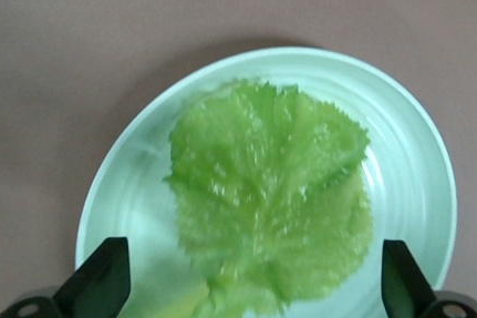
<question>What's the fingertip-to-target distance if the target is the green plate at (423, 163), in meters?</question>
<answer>0.119</answer>
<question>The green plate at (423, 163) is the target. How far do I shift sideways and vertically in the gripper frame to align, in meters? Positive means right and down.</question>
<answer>(0.089, -0.021)</answer>
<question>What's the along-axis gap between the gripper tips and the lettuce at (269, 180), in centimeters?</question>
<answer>5.1</answer>
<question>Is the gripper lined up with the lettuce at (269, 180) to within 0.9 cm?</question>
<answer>no</answer>
